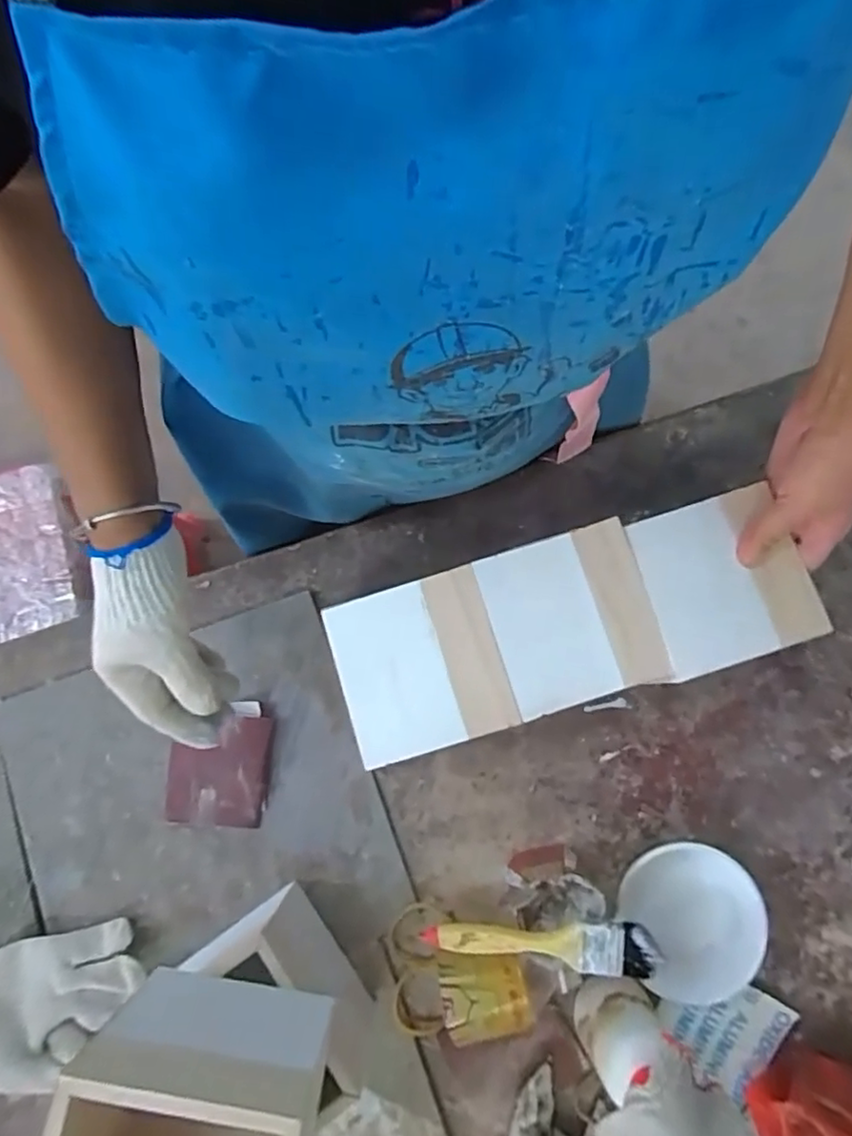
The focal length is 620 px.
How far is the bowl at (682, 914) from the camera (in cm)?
51.2
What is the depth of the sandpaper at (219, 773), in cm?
54.2
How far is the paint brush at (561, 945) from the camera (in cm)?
45.1
